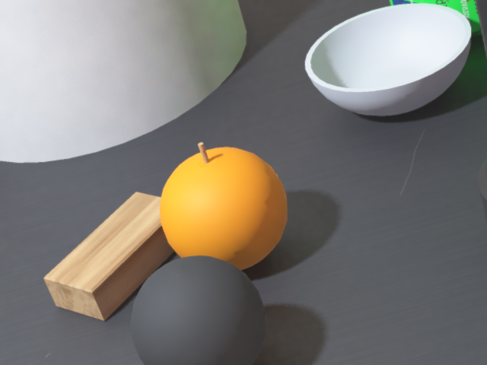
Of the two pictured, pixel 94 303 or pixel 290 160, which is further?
pixel 290 160

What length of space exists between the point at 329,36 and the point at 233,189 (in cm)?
16.9

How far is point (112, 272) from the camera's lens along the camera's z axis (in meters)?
0.614

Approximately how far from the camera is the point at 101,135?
0.745m

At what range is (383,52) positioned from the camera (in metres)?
0.732

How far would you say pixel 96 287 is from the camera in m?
0.607

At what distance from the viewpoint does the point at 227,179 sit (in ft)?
1.933

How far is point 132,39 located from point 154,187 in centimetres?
8.6

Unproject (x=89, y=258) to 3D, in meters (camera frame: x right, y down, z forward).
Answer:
(-0.074, 0.036, 0.627)

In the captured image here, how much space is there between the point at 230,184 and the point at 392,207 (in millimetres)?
87

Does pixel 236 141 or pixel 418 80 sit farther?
pixel 236 141

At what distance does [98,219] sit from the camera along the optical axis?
691 millimetres

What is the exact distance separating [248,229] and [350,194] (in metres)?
0.078

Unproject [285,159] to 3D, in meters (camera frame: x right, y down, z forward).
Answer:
(0.022, -0.012, 0.688)

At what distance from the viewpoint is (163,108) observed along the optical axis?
750 mm

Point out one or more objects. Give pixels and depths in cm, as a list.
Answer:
- ball (198, 315): 52.0 cm

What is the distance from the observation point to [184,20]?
0.741m

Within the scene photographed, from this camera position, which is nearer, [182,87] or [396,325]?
[396,325]
